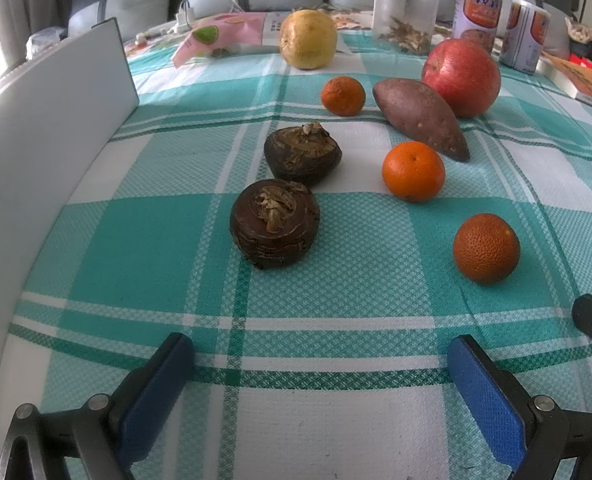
what depth is pixel (287, 199) at
Roughly is fine.
Answer:
13 cm
Where along the depth axis is the yellow pear seen at (308, 39), counting from the camera? Roughly is fine.
Answer:
24 cm
How far is it from the yellow pear seen at (308, 39) over to the rough-skinned mandarin seen at (486, 247)? Roughly is fine.
Answer:
24 cm
Find the depth of the brighter mandarin seen at (412, 170). Roughly is fine.
Answer:
14 cm
